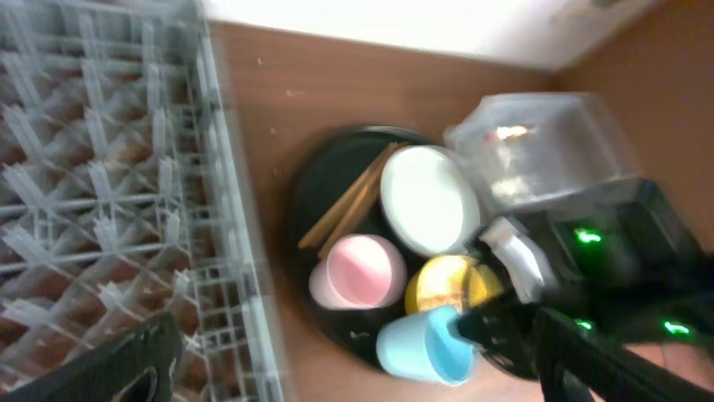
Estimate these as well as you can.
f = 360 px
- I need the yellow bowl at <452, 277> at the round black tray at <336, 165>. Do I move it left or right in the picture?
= left
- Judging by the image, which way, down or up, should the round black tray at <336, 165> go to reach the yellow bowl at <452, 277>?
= down
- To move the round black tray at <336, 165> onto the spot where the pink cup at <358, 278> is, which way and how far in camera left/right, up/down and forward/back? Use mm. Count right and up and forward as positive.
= (32, -136, -129)
